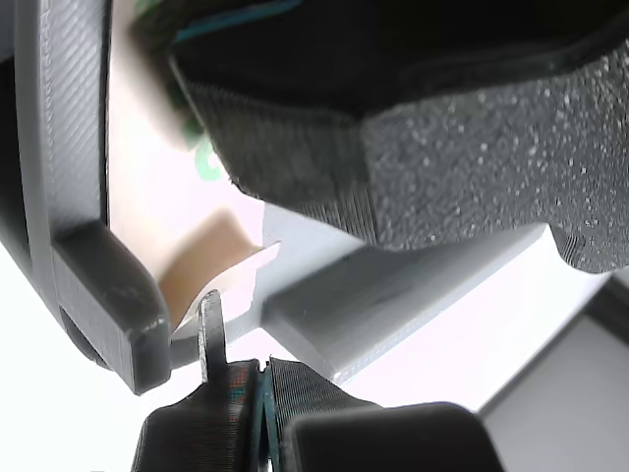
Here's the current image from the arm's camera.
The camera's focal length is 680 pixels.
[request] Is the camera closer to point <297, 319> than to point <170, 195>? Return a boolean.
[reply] false
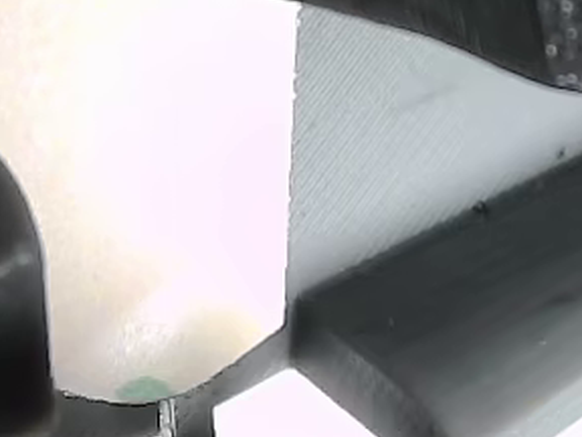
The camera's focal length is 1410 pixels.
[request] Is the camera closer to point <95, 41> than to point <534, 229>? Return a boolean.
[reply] true
